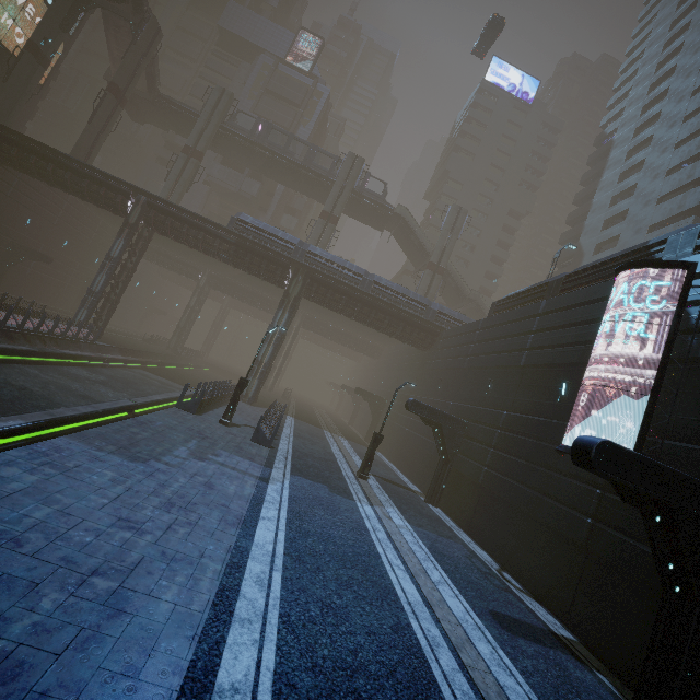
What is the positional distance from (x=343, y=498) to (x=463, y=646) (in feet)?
23.4

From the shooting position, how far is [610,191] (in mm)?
39406

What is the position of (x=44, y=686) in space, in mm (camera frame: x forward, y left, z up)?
(3400, 2970, -3268)

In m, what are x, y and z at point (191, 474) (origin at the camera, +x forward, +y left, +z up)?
(9.88, 4.46, -3.50)

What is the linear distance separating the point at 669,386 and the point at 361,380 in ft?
161

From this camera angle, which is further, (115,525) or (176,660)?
(115,525)

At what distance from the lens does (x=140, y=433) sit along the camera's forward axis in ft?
37.3

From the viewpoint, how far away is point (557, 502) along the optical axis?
12016 mm

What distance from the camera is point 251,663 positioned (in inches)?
181

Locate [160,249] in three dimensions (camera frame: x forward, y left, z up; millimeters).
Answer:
(47969, 26008, 13716)

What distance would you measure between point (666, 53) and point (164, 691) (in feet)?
213

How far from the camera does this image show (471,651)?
6934 millimetres

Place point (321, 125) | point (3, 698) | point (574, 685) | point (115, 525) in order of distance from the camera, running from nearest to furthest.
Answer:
point (3, 698)
point (115, 525)
point (574, 685)
point (321, 125)

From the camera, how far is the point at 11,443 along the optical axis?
9.30 meters

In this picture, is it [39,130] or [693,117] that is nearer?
[693,117]

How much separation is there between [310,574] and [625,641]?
815 cm

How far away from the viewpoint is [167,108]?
135 feet

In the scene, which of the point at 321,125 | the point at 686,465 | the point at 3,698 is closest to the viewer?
the point at 3,698

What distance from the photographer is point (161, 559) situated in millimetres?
5871

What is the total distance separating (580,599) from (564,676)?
3.30 metres

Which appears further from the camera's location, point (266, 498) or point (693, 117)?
point (693, 117)

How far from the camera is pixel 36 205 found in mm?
33719

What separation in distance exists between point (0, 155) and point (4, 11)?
66.0ft
